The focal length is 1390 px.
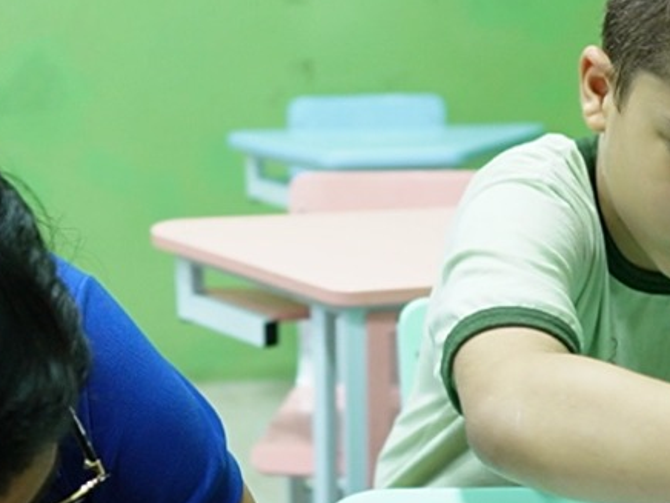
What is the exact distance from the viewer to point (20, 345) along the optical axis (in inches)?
26.5

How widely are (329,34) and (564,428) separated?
9.88 feet

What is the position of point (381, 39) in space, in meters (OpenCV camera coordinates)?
(0.13, -0.56, 3.73)

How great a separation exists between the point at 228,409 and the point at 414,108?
0.90 meters

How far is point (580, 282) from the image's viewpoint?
107 cm

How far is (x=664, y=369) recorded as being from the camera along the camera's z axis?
1.16 metres

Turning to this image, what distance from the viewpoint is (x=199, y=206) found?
3.79m

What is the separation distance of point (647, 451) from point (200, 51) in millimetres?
3063

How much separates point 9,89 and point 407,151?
1.30 metres

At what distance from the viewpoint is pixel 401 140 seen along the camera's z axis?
3.11 metres

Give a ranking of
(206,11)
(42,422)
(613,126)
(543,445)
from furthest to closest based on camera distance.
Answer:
(206,11) > (613,126) > (543,445) > (42,422)

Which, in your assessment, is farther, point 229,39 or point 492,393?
point 229,39

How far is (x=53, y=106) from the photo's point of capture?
12.1 feet

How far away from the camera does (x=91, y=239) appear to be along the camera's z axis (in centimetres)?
377

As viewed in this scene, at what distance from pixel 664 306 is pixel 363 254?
77cm

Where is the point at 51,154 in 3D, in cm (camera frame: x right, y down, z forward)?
(-75, -26, 373)

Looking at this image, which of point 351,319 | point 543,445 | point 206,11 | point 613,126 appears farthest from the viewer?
point 206,11

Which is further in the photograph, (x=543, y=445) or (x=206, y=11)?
(x=206, y=11)

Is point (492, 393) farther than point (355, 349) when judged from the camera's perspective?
No

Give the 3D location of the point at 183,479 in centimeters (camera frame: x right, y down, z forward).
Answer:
(-10, 15, 88)

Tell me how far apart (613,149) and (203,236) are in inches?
41.8

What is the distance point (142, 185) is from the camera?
3757 millimetres

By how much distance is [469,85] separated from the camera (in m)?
3.78
